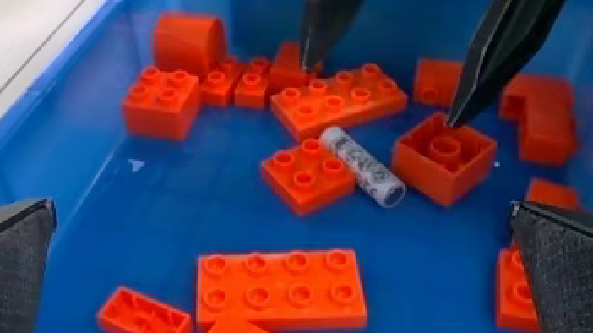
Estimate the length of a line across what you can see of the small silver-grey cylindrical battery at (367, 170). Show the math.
Physical span ≈ 4.7 cm
Edges: (326, 129), (399, 202)
Span in the image = √((399 − 326)² + (202 − 129)²) = 103 px
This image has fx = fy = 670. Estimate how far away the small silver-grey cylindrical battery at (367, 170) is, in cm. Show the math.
Depth = focal length × physical span ÷ span in the image = 670 × 4.7 ÷ 103 = 30.6 cm
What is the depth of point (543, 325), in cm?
9.6
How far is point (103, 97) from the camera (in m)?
0.307
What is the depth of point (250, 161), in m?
0.309
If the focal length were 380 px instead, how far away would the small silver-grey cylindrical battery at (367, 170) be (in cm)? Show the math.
Depth = focal length × physical span ÷ span in the image = 380 × 4.7 ÷ 103 = 17.3 cm
